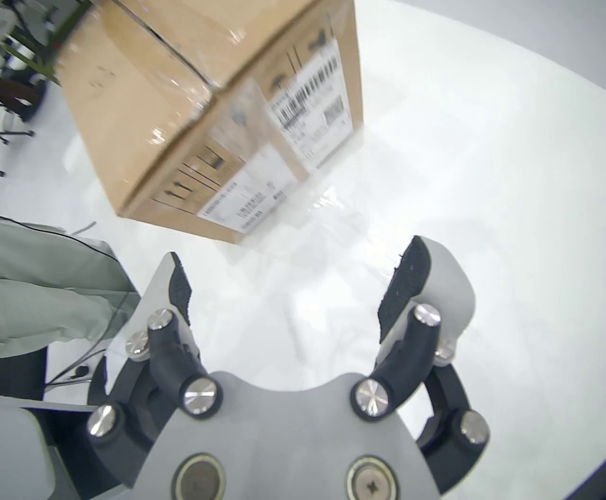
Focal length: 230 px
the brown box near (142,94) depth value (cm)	17.5
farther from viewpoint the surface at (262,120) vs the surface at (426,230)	surface at (426,230)
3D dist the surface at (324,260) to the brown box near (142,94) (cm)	23.5
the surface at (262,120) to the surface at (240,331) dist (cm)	25.1
